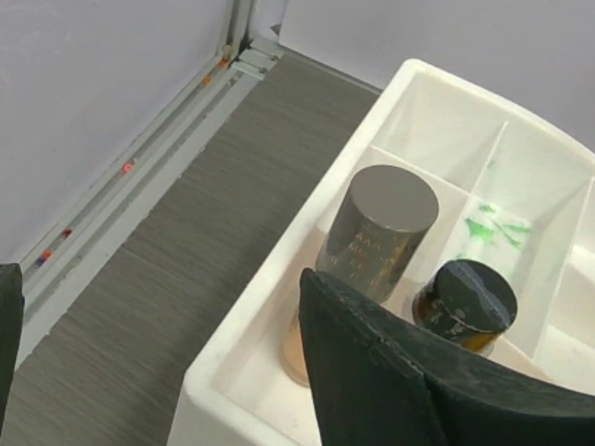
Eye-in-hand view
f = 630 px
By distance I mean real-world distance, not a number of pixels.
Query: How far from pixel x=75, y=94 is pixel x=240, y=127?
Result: roughly 0.203 m
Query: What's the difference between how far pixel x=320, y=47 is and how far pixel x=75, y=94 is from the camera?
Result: Approximately 0.260 m.
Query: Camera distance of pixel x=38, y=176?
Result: About 0.524 m.
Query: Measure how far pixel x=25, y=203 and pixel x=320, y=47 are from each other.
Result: About 0.414 m apart.
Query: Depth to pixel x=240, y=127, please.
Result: Estimated at 0.673 m.
